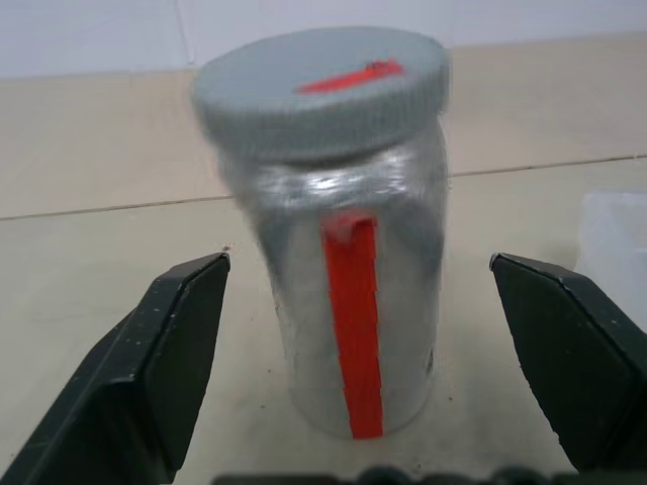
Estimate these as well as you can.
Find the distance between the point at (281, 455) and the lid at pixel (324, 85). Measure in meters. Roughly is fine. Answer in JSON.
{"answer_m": 0.11}
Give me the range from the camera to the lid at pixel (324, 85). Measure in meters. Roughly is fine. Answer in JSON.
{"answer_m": 0.07}
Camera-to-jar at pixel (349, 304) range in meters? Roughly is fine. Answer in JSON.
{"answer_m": 0.09}
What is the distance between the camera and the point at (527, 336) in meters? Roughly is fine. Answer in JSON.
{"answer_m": 0.09}
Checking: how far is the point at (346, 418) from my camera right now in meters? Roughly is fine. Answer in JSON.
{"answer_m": 0.12}
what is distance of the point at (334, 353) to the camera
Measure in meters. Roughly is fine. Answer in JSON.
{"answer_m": 0.10}
